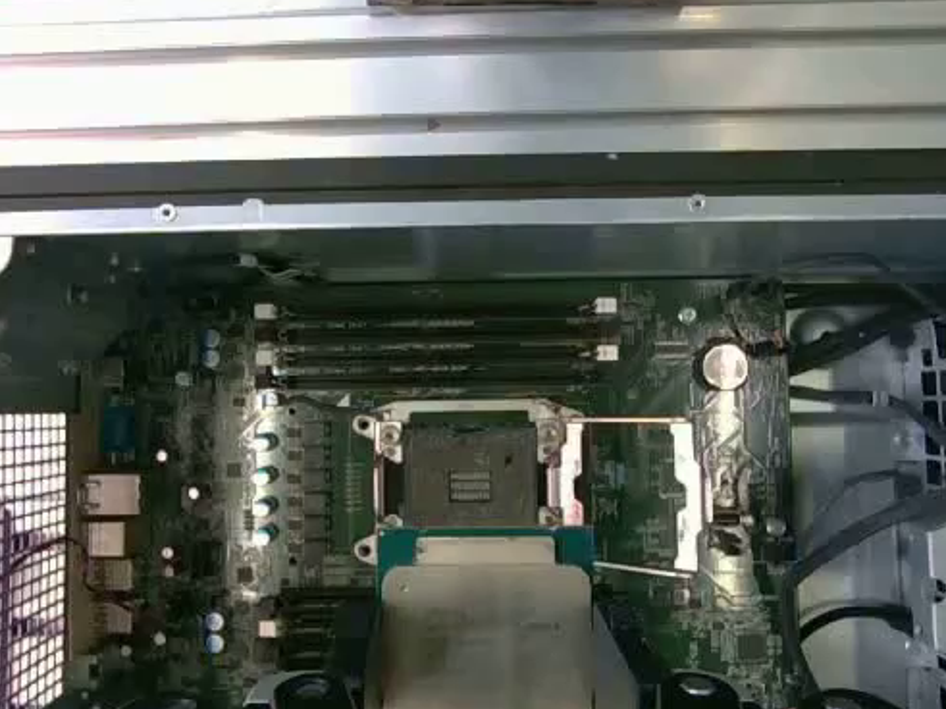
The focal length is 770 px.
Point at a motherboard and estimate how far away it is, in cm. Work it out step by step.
Position in the image: (291, 417)
Edges: (140, 488), (789, 494)
Size in pixels = √((789 - 140)² + (494 - 488)²) = 649 px
Actual size ≈ 28.2 cm
Depth = focal length · actual size / size in pixels = 770 · 28.2 / 649 = 33.5 cm
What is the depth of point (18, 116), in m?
0.382
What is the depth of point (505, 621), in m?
0.154
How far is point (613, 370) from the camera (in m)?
0.341
